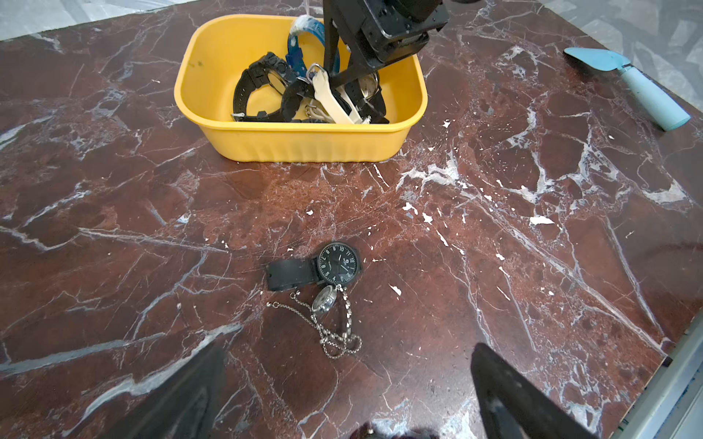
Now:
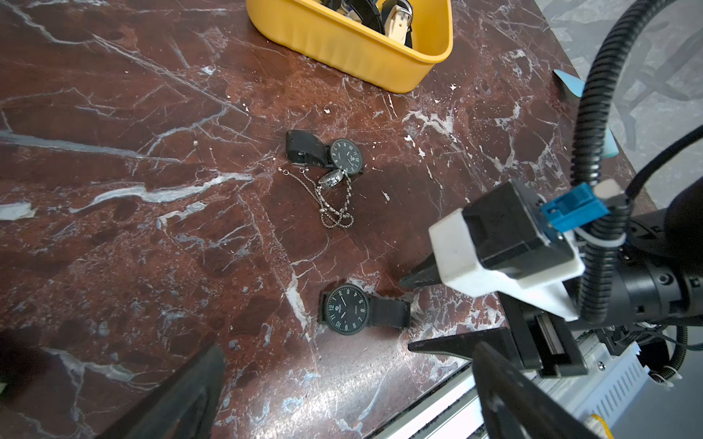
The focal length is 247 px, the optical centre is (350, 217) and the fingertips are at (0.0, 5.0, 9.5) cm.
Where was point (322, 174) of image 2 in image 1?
[315, 292]
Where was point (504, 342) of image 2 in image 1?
out of view
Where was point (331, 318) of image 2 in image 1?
out of view
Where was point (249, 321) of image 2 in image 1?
out of view
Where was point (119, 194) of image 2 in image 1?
[108, 397]
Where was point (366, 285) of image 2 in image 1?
[396, 424]
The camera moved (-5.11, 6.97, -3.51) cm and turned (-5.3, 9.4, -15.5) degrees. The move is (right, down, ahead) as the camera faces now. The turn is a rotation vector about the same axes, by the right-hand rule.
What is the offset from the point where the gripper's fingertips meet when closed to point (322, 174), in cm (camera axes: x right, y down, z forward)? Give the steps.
Same point in image 1: (315, 292)
Lens distortion: small, but non-square pixels can throw off triangulation
Depth ≈ 25.7 cm
Right of the camera ≈ -2.9 cm
Down from the camera ≈ -4.3 cm
Offset = (right, down, depth) - fingertips = (-2.9, -4.3, 25.7) - (0.0, 5.0, 9.5) = (-2.9, -9.3, 16.2) cm
Between the fingers? no
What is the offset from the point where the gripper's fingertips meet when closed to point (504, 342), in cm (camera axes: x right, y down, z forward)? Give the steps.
Same point in image 1: out of view, so can't triangulate
Depth ≈ 14.6 cm
Right of the camera ≈ 9.2 cm
Down from the camera ≈ 6.9 cm
Offset = (right, down, depth) - fingertips = (9.2, 6.9, 14.6) - (0.0, 5.0, 9.5) = (9.2, 1.9, 5.1) cm
Between the fingers? no
